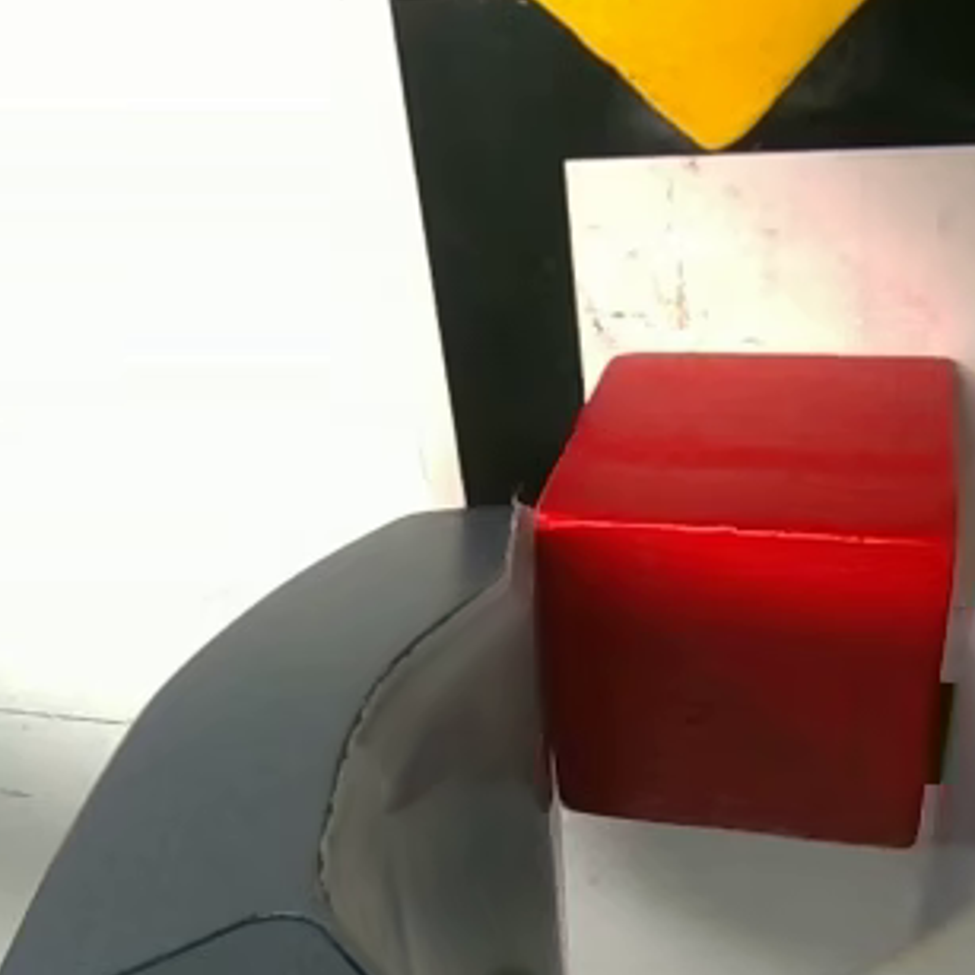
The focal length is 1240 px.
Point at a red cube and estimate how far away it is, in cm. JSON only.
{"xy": [747, 512], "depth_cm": 11.4}
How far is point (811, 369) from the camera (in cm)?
14.1
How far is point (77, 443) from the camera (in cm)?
18.3
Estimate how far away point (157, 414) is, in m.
0.176
